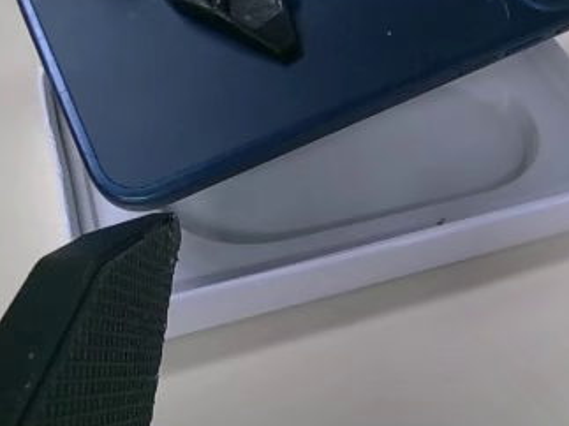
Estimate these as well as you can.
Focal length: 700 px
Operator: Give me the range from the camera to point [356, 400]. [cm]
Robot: 17.6 cm
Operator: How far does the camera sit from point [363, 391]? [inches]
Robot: 7.0 in
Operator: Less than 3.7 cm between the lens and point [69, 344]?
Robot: Nope
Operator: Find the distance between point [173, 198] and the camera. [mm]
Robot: 161 mm
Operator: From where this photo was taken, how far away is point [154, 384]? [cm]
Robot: 9.0 cm
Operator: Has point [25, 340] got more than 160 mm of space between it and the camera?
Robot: Nope
